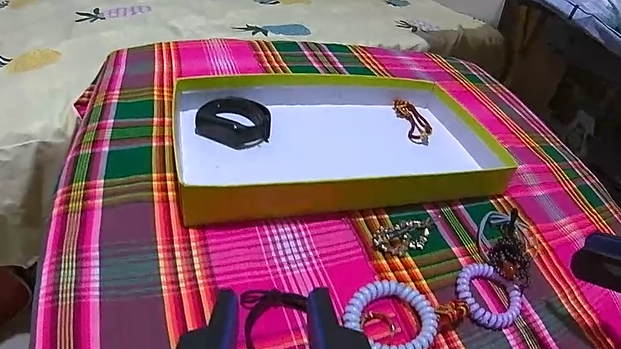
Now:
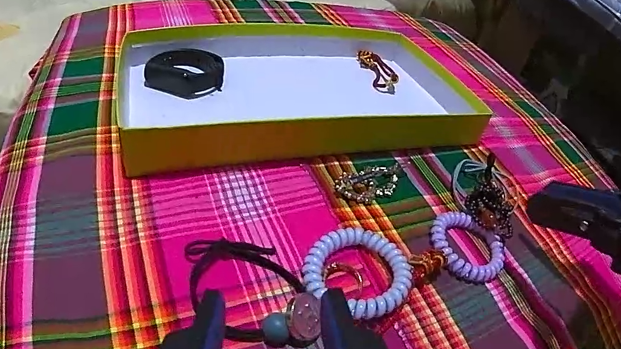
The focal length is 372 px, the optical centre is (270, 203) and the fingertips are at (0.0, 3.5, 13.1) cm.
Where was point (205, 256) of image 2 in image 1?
[258, 304]
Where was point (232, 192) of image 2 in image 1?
[281, 245]
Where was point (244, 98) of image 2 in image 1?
[290, 150]
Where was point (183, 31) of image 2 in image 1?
[231, 79]
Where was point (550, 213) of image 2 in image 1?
[588, 268]
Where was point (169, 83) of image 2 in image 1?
[218, 132]
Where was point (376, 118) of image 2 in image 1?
[413, 176]
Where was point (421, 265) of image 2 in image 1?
[447, 314]
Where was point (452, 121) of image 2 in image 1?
[481, 175]
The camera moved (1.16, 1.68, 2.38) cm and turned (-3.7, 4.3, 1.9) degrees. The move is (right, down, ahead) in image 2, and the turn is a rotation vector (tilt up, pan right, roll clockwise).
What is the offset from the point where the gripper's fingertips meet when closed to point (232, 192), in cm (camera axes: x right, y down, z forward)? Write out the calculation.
Same point in image 1: (281, 245)
Lens distortion: small
Without the rotation = (281, 245) rotated by (3.7, -4.3, -1.9) degrees = (254, 221)
Parallax in y = 221 − 192 = 29 px
Pixels from centre = 221 − 203 = 18 px
Depth = (focal length × move down − pixels from centre × move ahead) / parallax = (372 × 1.68 − 18 × 2.38) / 29 = (624.96 − 42.84) / 29 = 582.12 / 29 = 20.1 cm
Right of the camera = (x − centre x) × depth / focal length = (232 − 270) × 20.1 / 372 = -2.1 cm
Down from the camera = (y − centre y) × depth / focal length = (192 − 203) × 20.1 / 372 = -0.6 cm
From the fingertips = (right, down, depth) − fingertips = (-2.1, -0.6, 20.1) − (0.0, 3.5, 13.1) = (-2.1, -4.1, 7.0) cm
Between the fingers? no
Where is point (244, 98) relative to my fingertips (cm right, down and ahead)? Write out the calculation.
Same point in image 1: (290, 150)
Lens distortion: too large to triangulate
Depth by eye ≈ 27.3 cm
Right of the camera ≈ -2.0 cm
Down from the camera ≈ -7.9 cm
From the fingertips = (right, down, depth) − fingertips = (-2.0, -7.9, 27.3) − (0.0, 3.5, 13.1) = (-2.0, -11.4, 14.2) cm
Between the fingers? no
